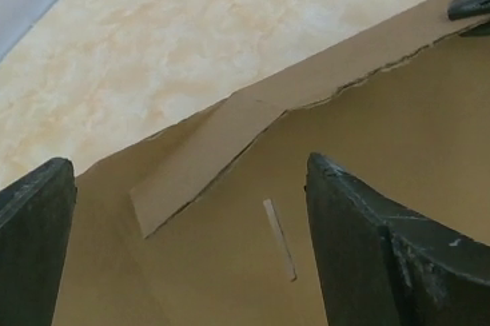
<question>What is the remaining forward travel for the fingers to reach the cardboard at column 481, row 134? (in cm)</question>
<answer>8.4</answer>
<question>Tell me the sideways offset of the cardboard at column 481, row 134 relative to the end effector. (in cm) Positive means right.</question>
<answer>15.5</answer>
